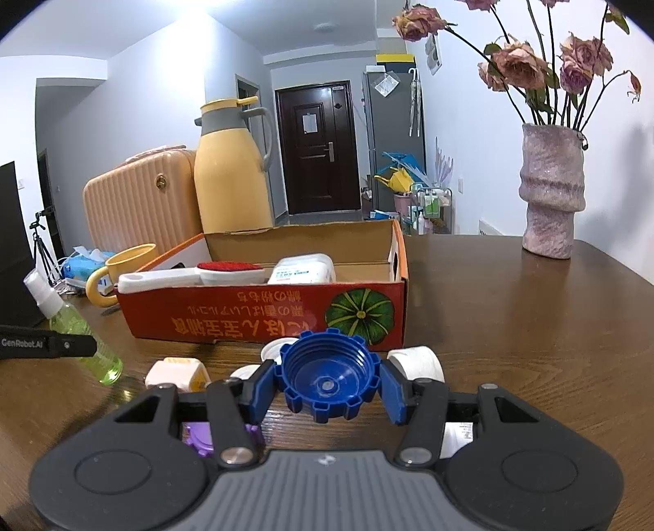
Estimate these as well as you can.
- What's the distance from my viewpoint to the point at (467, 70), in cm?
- 114.5 centimeters
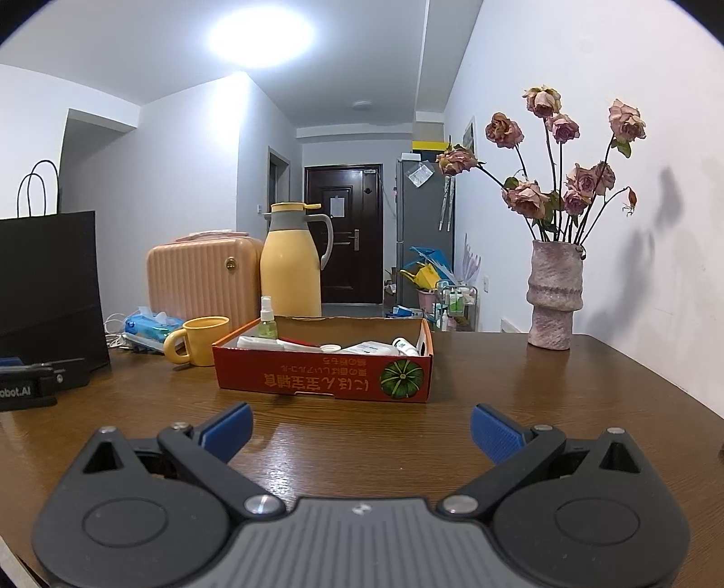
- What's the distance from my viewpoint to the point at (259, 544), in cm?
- 4.7 centimeters
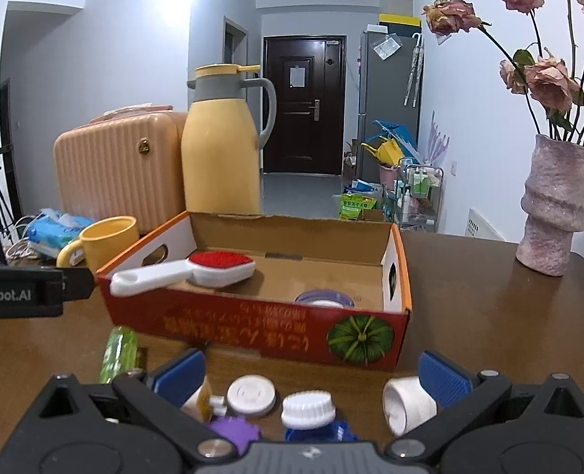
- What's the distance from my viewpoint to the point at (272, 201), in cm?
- 357.0 centimeters
